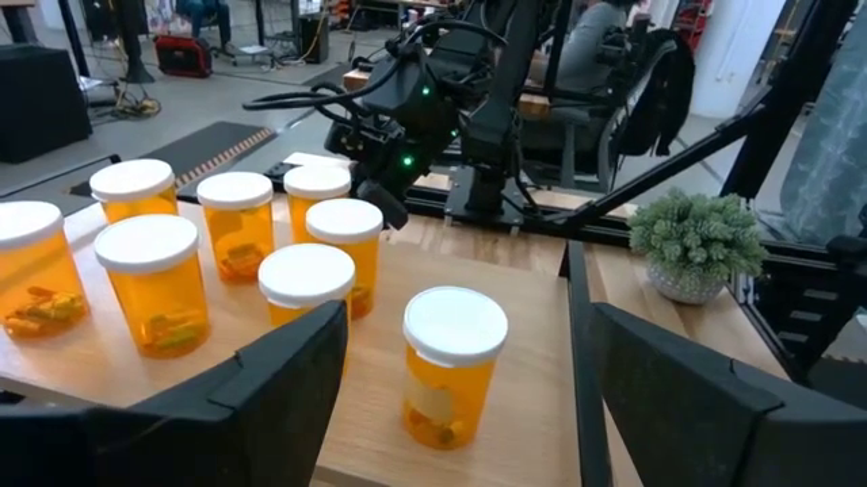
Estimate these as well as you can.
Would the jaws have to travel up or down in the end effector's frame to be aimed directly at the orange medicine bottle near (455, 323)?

Down.

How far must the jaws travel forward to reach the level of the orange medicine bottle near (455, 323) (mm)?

69 mm.

